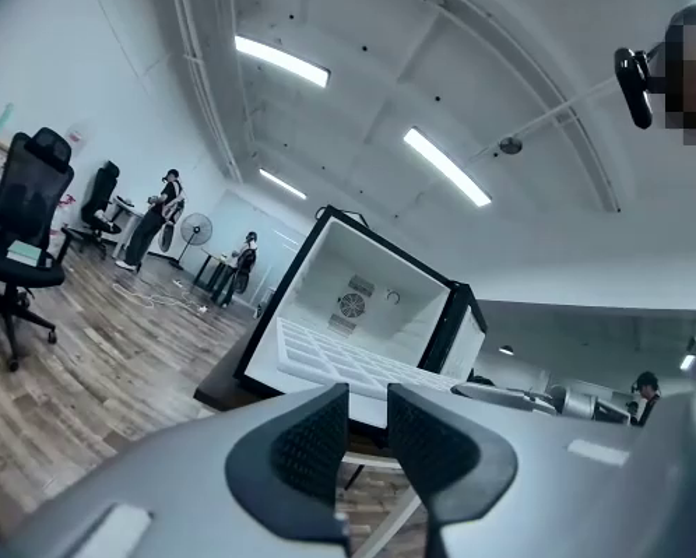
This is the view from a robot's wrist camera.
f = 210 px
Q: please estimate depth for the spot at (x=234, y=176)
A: around 4.67m
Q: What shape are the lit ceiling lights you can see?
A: They are long, narrow rectangles.
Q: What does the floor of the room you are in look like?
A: It is covered in wood-look planks in mixed brown and grey tones.
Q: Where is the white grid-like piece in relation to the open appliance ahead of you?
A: At its open front
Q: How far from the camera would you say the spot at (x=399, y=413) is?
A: around 0.09m
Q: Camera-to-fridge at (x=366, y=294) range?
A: around 0.70m
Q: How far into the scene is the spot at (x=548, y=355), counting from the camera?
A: around 3.04m
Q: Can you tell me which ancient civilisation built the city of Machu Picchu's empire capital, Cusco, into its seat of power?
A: The Inca made Cusco the capital of their empire.
